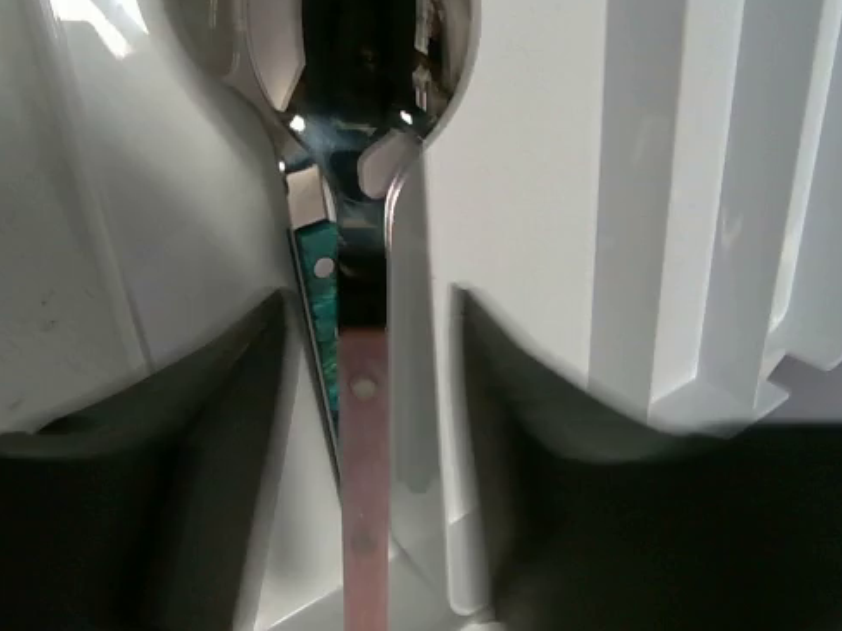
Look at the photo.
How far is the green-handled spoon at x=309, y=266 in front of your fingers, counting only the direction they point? 2.1 cm
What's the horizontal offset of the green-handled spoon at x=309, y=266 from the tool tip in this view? 1.7 cm to the left
